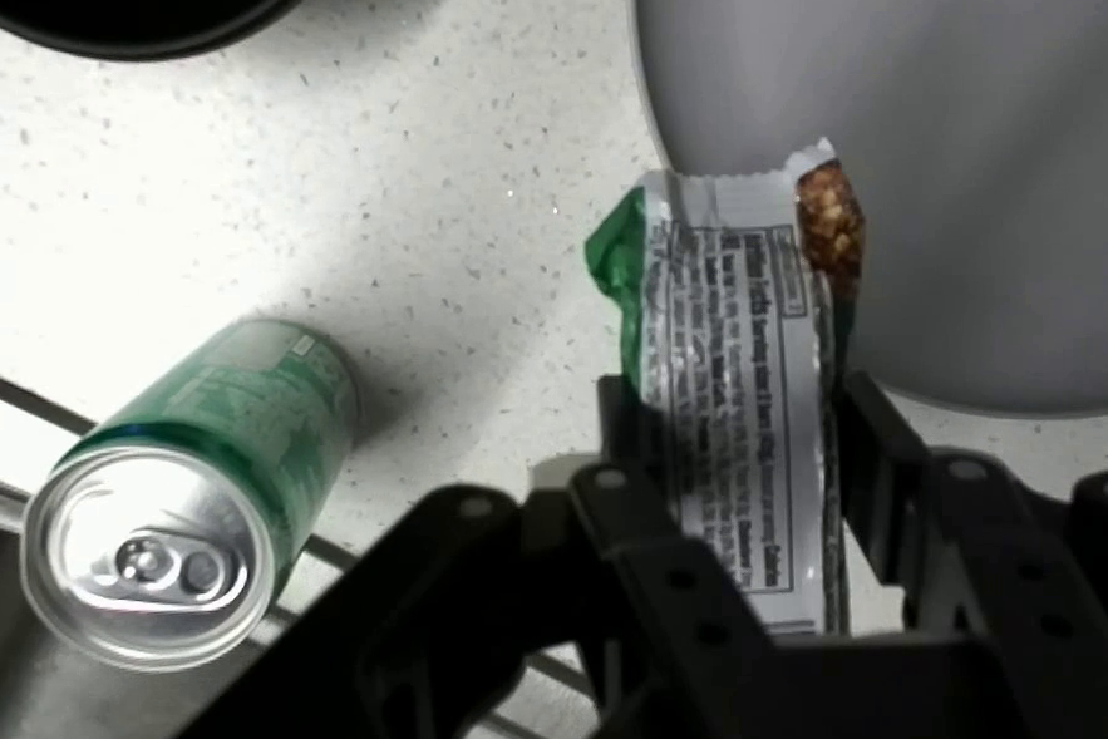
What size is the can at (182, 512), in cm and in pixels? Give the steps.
Real span ~ 10.5 cm
Edges: (74, 646), (322, 340)
Span in pixels = sqrt((322 - 74)**2 + (646 - 340)**2) = 394 px
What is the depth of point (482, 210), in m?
0.282
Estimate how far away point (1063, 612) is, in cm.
8.9
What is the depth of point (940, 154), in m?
0.277
